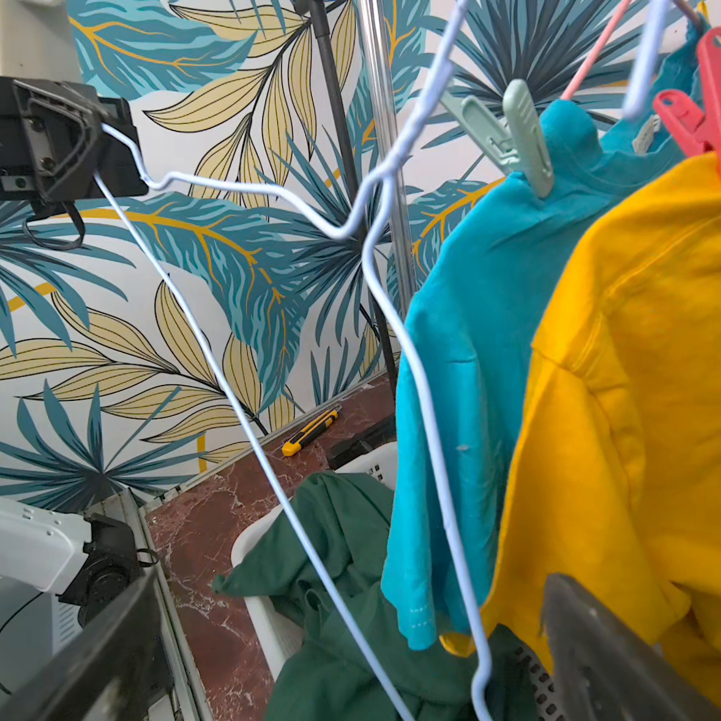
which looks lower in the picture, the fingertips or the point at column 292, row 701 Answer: the point at column 292, row 701
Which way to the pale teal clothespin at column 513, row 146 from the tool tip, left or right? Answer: right
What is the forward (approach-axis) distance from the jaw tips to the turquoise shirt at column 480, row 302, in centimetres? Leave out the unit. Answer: 12.3
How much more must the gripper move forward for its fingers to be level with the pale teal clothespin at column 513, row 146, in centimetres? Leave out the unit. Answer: 15.0
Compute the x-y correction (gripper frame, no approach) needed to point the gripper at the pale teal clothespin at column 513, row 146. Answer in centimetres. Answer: 7.4 right / 8.6 up
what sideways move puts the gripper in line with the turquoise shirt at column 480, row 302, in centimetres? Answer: 6.0 right
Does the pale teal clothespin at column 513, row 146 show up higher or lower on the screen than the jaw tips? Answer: higher
